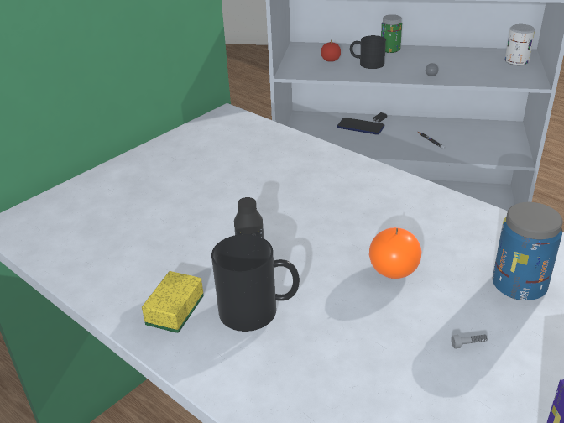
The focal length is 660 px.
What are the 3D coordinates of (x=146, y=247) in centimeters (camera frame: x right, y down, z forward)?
(-23.7, 6.2, 114.9)

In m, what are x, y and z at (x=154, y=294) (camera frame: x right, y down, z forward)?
(-0.193, 0.125, 0.991)

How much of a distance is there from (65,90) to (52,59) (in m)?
0.07

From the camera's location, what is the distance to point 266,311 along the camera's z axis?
3.171 feet

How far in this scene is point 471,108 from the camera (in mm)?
2312

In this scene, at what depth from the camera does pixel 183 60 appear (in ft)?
4.78

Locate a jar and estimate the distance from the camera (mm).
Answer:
(527, 251), 944 mm

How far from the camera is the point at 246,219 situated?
41.20 inches

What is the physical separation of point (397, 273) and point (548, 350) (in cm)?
24.1

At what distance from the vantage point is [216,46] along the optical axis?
151.7cm

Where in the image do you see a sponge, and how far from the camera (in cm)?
(173,301), 97.5 cm

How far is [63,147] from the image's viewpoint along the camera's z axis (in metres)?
1.30

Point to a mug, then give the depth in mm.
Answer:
(248, 289), 925 mm

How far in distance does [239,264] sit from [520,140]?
1504 millimetres

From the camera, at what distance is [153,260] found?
3.666 feet

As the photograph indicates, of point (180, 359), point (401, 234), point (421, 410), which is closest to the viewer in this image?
point (421, 410)

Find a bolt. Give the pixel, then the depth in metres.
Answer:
(467,340), 0.923 metres

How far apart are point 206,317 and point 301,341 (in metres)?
0.15

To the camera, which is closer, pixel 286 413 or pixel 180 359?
pixel 286 413

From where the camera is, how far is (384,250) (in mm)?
1014
